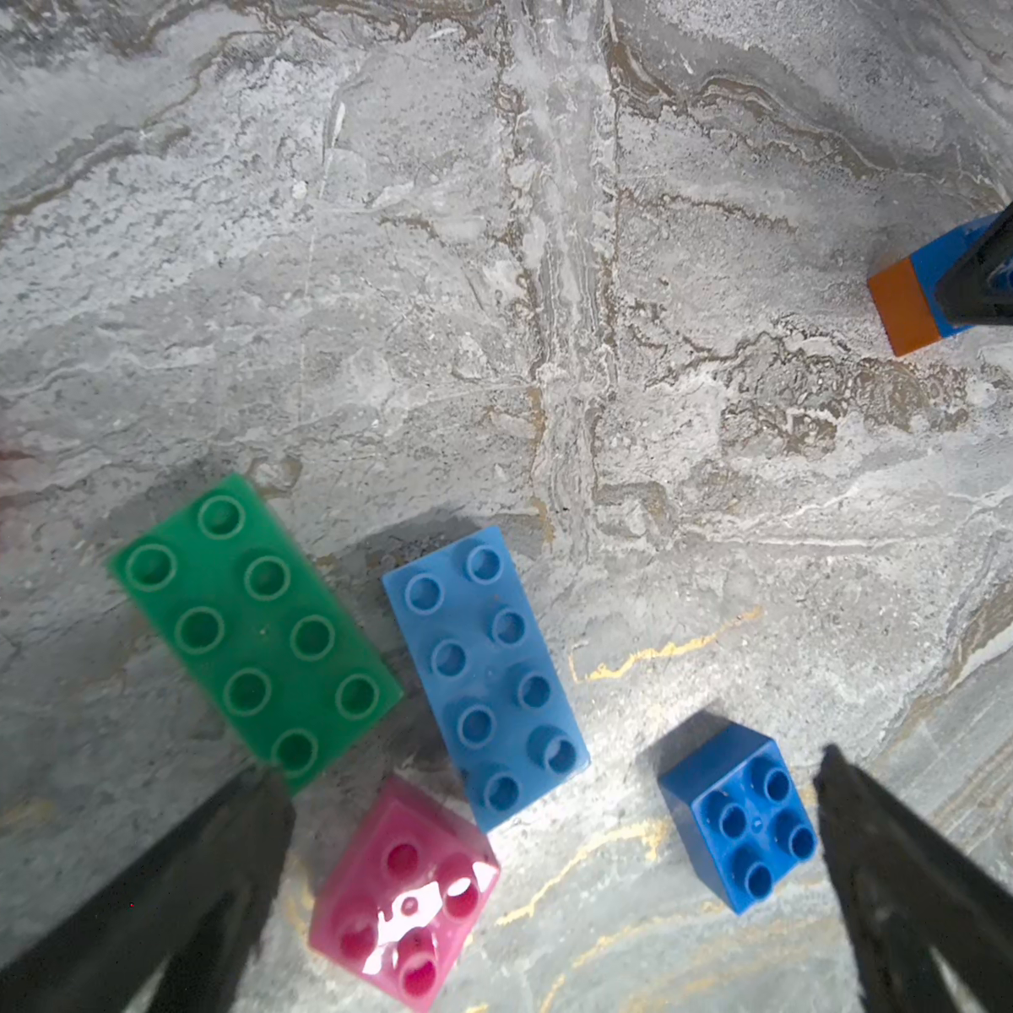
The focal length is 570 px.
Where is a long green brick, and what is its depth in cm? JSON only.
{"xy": [242, 609], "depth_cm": 12.7}
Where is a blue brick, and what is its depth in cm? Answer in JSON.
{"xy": [457, 596], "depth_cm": 14.4}
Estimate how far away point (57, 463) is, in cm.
13.7
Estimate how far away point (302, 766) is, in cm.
12.4
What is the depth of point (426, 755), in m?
0.153
